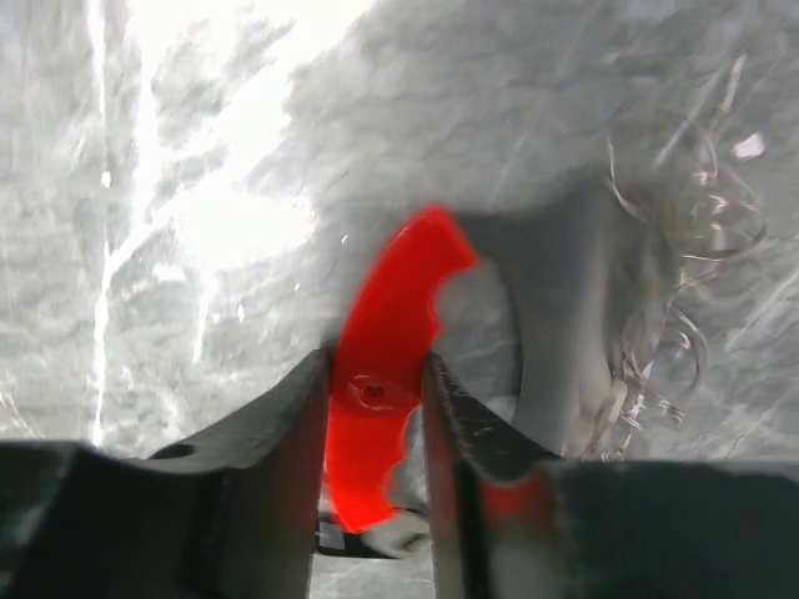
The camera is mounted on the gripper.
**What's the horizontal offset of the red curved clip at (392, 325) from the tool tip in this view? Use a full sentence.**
The left-right offset of the red curved clip at (392, 325) with respect to the end effector is 4 millimeters to the right.

